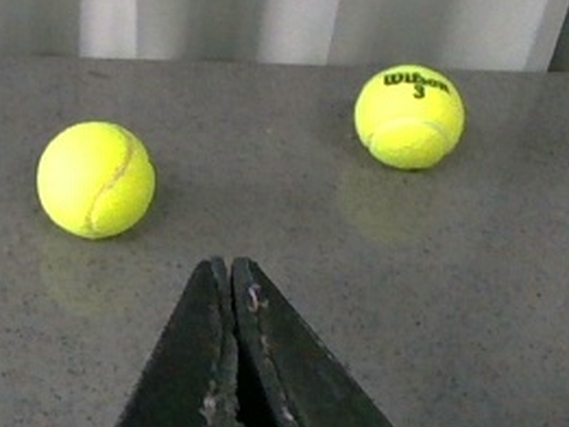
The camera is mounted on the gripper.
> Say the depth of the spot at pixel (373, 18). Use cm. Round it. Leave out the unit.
69
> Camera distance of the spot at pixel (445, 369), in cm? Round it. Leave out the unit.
47
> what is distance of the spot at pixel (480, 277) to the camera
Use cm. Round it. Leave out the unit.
53
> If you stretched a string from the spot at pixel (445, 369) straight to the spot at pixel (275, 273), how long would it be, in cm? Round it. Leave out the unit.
10
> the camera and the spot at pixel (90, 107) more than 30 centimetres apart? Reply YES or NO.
YES.
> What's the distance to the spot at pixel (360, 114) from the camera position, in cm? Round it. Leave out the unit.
59
